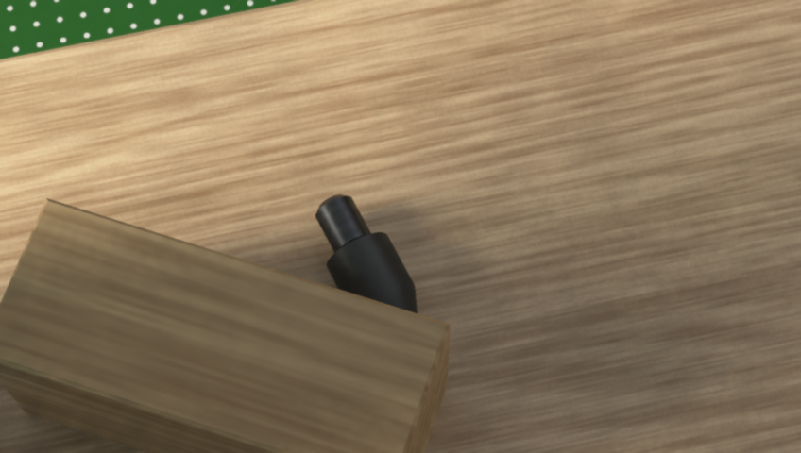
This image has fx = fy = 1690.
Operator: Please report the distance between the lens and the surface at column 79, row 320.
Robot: It's about 13.9 inches away.
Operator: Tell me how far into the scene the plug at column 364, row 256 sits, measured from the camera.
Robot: About 15.4 inches from the camera.
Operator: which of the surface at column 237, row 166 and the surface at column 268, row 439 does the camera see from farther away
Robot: The surface at column 237, row 166 lies farther out.
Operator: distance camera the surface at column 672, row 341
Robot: The surface at column 672, row 341 sits about 15.7 inches away.
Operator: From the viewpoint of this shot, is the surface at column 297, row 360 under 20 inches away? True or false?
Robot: true
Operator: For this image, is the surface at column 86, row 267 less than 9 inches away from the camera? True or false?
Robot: false
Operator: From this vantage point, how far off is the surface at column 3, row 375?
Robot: 14.3 inches from the camera.
